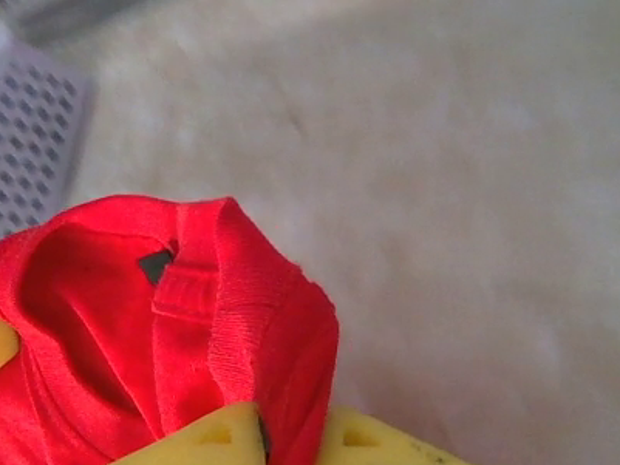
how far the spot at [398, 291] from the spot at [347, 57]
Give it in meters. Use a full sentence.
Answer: The straight-line distance between the spot at [398, 291] and the spot at [347, 57] is 0.129 m.
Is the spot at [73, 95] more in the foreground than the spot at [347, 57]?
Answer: no
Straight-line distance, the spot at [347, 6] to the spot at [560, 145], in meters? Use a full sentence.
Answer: The real-world distance between the spot at [347, 6] and the spot at [560, 145] is approximately 0.150 m.
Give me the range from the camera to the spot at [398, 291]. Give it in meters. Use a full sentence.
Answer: From where the picture was taken, the spot at [398, 291] is about 0.265 m away.
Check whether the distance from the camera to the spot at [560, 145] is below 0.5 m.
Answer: yes
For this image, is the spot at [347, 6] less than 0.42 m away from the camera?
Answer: yes
